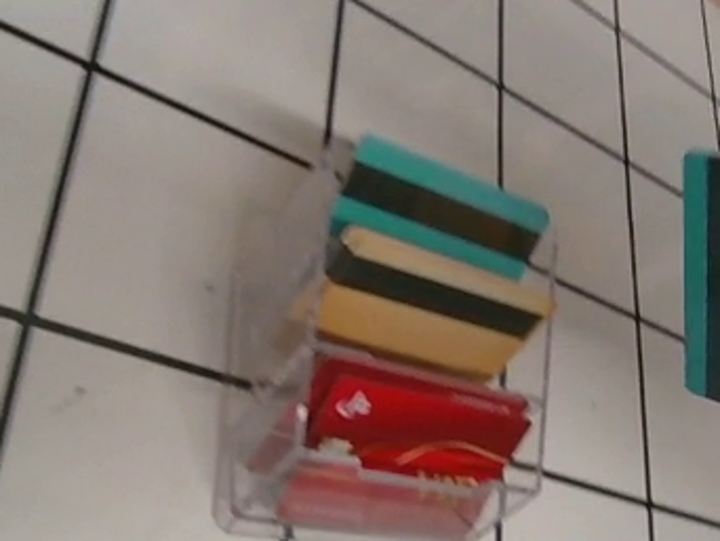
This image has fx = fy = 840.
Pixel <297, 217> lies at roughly 28.2 cm from the camera.
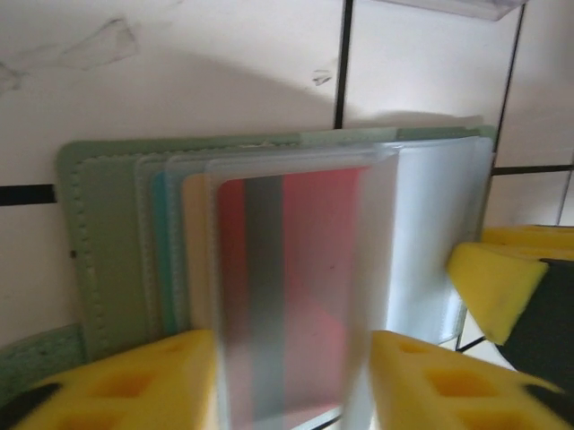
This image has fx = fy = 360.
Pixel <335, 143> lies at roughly 10.7 cm from the camera.
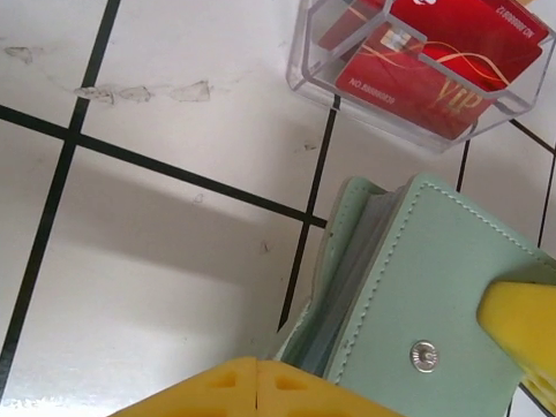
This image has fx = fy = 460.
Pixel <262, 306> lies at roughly 18.4 cm from the camera.
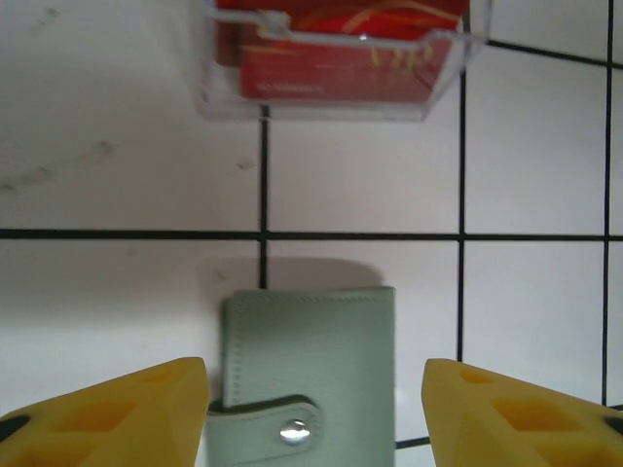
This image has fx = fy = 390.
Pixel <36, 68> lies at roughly 13.9 cm from the camera.
